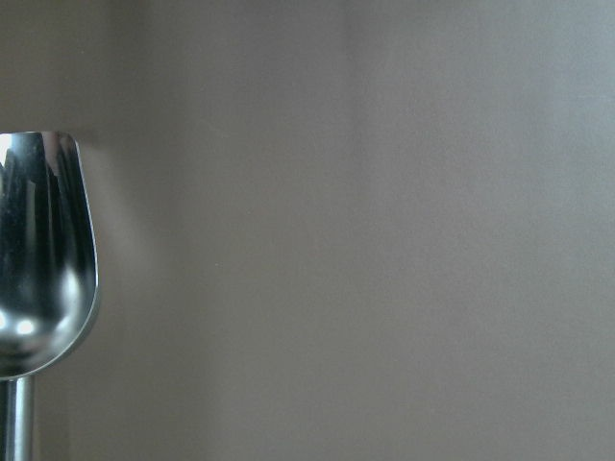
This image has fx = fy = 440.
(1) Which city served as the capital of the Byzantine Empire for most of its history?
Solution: Constantinople served as the capital of the Byzantine Empire for most of its history.
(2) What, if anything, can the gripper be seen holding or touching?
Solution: No gripper fingers are visible in the photo, so the gripper cannot be seen holding or touching anything.
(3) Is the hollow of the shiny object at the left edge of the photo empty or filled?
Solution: The hollow of the object appears to be empty.
(4) How far away does the spot at pixel (317,394) sit from the point where this was shot? Give it in cm. No need to be exact. Digits only.
Solution: 29
(5) Distance of the metal scoop at (42,260) from camera < 60 cm? Return a boolean.
Solution: true
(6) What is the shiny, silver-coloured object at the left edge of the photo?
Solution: It is a metal scoop with a slender handle.
